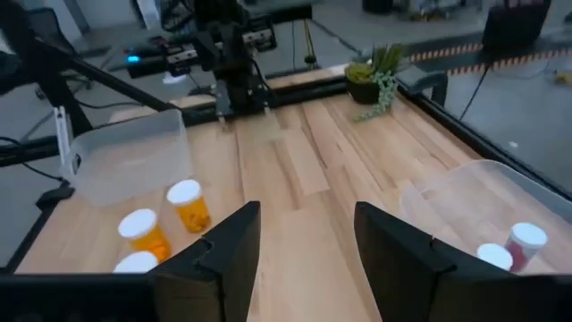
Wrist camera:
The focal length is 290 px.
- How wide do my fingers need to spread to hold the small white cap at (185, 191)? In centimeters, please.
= 4.3
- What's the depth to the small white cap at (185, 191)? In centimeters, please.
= 39.1
